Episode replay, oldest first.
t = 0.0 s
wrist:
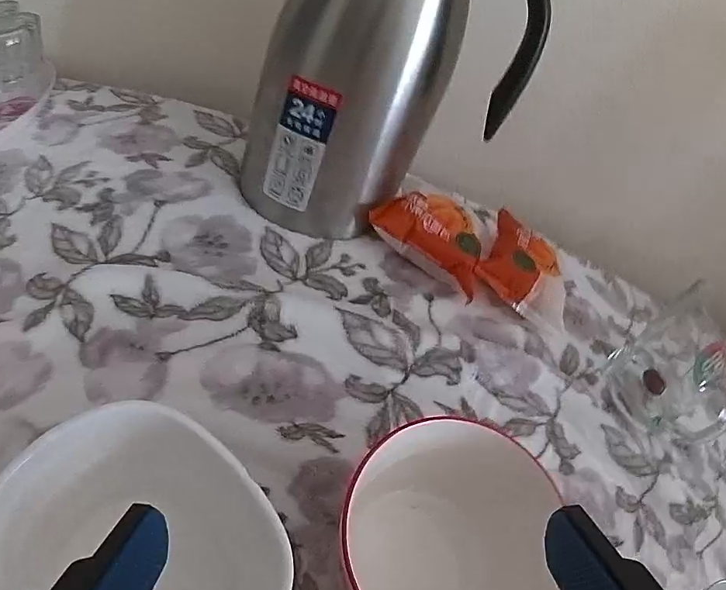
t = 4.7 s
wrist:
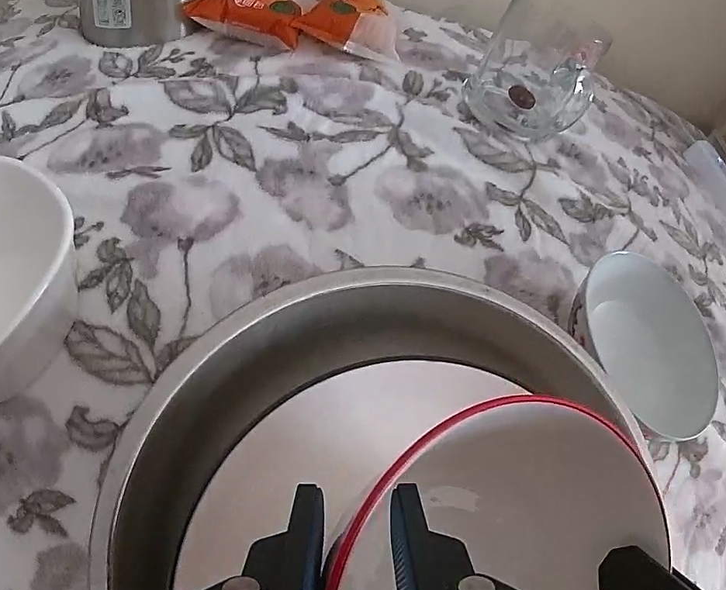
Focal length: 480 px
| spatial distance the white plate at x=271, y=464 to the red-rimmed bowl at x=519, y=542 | 93 mm |
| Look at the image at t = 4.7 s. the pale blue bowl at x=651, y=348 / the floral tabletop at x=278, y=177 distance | 253 mm |
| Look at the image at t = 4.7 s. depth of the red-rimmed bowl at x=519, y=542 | 147 mm |
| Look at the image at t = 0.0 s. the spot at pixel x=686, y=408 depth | 311 mm |
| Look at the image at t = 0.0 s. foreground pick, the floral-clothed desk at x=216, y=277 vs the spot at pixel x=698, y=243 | the floral-clothed desk at x=216, y=277 |
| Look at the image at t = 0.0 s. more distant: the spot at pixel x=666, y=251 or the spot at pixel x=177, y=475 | the spot at pixel x=666, y=251 |
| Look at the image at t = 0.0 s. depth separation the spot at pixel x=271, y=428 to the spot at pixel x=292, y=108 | 47 mm |
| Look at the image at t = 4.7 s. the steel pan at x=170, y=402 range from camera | 139 mm |
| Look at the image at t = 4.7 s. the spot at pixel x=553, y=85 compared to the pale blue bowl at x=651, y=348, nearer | the pale blue bowl at x=651, y=348 |
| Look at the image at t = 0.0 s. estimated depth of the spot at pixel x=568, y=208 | 478 mm |
